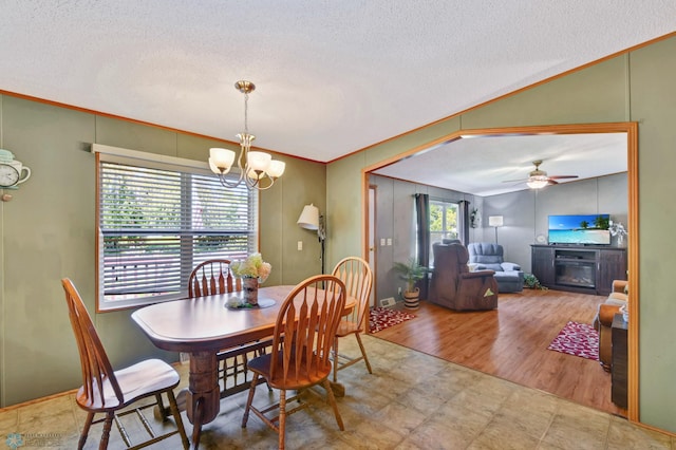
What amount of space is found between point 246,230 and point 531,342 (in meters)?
3.66

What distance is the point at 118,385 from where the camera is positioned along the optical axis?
1473 millimetres

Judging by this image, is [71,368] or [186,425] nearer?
[186,425]

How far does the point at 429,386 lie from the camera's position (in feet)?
7.95

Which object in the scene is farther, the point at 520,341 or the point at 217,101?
the point at 520,341

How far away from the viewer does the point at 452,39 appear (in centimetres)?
171

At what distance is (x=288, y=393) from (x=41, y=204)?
254cm

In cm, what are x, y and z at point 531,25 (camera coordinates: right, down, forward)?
(109, -112, 161)

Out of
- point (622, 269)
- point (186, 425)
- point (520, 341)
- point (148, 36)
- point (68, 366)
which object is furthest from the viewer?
point (622, 269)

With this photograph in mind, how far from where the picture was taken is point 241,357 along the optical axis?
3.19 m

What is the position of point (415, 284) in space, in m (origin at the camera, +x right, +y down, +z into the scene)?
(1.49, 1.15, 5.52)

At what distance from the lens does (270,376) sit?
5.48ft

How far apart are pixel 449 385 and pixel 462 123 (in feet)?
7.69

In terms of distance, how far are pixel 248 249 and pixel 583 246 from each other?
264 inches

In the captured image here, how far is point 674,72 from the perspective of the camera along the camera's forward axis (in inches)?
70.1

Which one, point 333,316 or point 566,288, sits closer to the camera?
point 333,316

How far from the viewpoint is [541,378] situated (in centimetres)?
254

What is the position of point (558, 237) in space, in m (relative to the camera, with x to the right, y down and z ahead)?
(4.96, 0.27, 6.48)

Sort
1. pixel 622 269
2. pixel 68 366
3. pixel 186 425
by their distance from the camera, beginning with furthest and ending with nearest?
pixel 622 269
pixel 68 366
pixel 186 425

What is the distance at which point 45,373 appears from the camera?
2316 millimetres

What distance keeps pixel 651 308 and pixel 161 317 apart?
3132mm

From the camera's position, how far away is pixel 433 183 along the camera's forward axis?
6.09 m

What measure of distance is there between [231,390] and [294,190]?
255 centimetres
